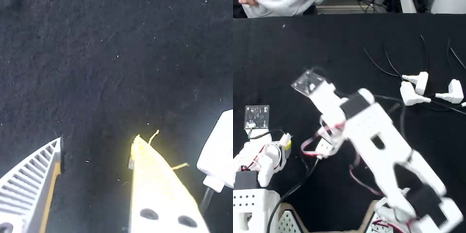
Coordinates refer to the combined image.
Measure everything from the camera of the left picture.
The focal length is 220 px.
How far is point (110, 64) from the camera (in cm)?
17.0
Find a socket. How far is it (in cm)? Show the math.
Pixel: (227, 146)
Edge pixels: (221, 114), (221, 190)
Size in pixels = 190 - 114 = 76 px
Actual size: about 5.2 cm
Distance = focal length * actual size / size in pixels = 220 * 5.2 / 76 = 15.1 cm
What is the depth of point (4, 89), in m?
0.17
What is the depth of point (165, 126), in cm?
16.3
